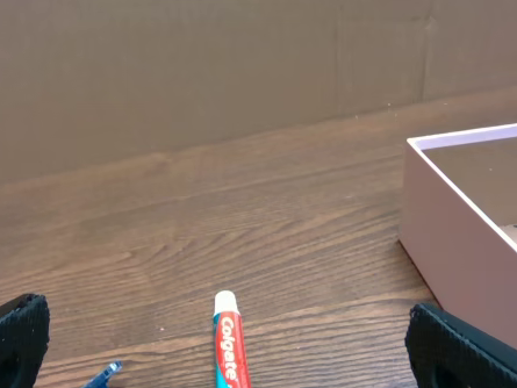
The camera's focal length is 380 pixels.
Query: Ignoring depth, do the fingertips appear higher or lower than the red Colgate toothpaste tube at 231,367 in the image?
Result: Higher
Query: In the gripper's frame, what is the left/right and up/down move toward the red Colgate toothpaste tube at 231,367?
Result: Right 0.2 in and down 5.7 in
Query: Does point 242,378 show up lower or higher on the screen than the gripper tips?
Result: Lower
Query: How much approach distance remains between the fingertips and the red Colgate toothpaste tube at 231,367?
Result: Around 3.9 in
